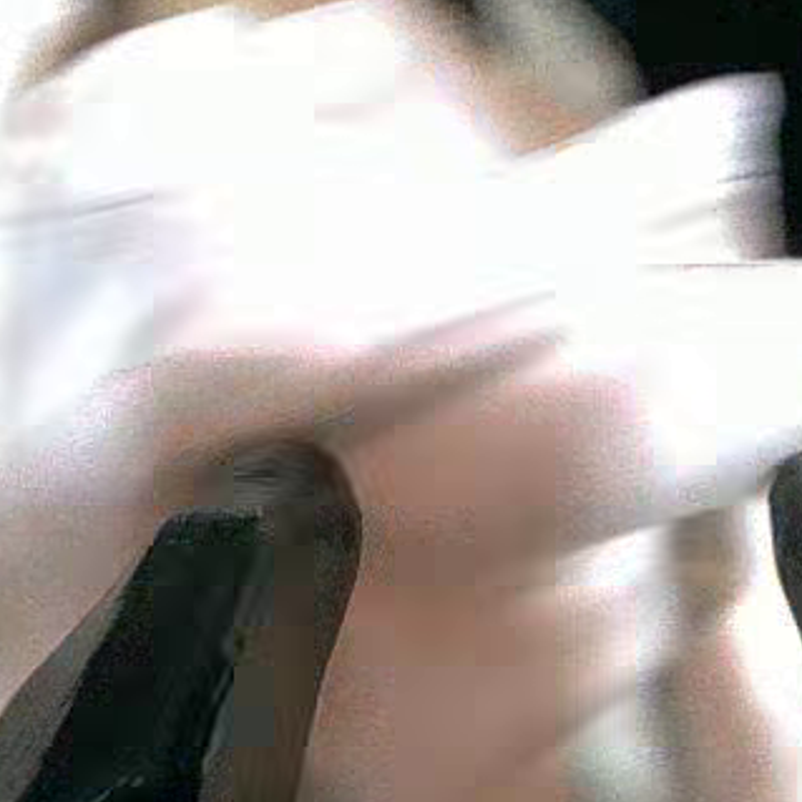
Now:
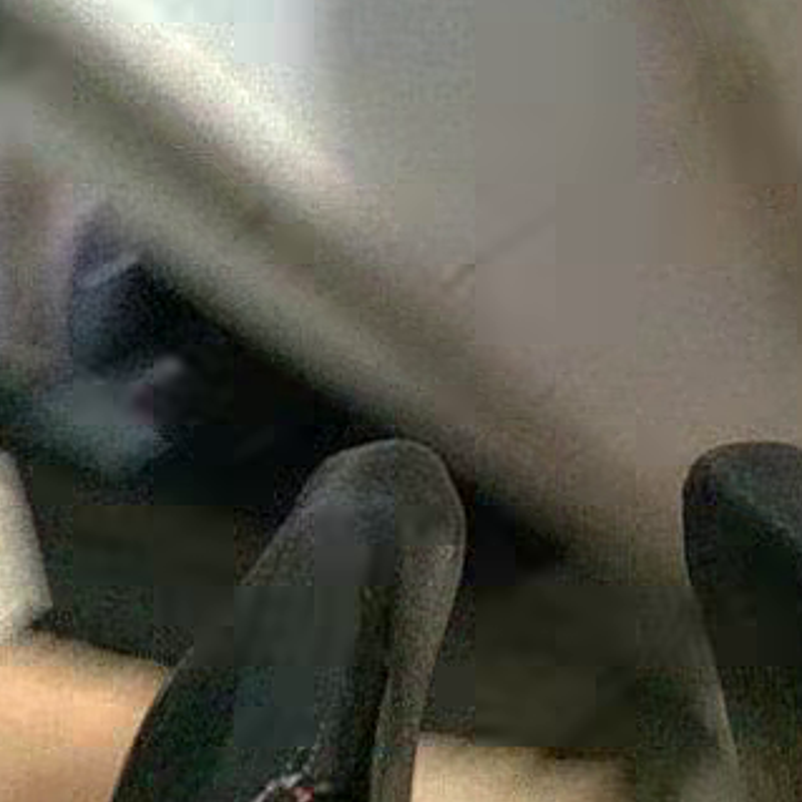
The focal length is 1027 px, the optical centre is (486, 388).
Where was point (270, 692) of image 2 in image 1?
on the gripper
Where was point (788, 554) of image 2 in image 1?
on the gripper
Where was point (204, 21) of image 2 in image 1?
out of view
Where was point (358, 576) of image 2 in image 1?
on the gripper
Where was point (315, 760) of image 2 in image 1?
on the gripper
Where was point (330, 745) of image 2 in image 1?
on the gripper
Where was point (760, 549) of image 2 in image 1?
on the gripper
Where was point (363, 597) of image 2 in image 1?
on the gripper
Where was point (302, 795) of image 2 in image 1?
on the gripper
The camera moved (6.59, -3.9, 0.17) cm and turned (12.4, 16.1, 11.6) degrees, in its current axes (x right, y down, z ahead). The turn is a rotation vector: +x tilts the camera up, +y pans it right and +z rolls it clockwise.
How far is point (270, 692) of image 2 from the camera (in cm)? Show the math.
Same point in image 1: it moves with the camera, so can't triangulate
Depth by eye: about 6.2 cm
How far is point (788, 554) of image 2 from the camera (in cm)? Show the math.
Same point in image 1: it moves with the camera, so can't triangulate
Depth by eye: about 7.3 cm
